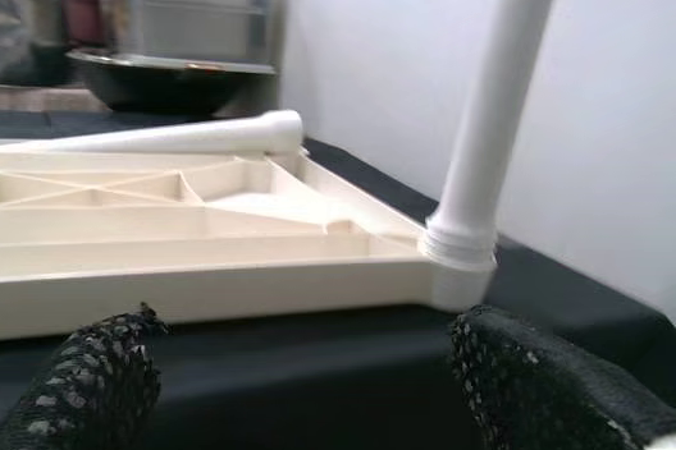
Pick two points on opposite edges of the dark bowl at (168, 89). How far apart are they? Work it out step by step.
Real size ≈ 29.7 cm
Edge pixels: (80, 77), (231, 98)
Apparent size = √((231 − 80)² + (98 − 77)²) = 152 px
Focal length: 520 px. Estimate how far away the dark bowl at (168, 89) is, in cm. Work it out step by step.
Depth = focal length × real size ÷ apparent size = 520 × 29.7 ÷ 152 = 101.6 cm
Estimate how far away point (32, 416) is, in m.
0.066
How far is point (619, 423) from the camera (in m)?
0.061
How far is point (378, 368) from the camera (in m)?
0.306
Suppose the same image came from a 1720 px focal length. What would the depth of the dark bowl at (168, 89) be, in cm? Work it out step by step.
Depth = focal length × real size ÷ apparent size = 1720 × 29.7 ÷ 152 = 336.1 cm
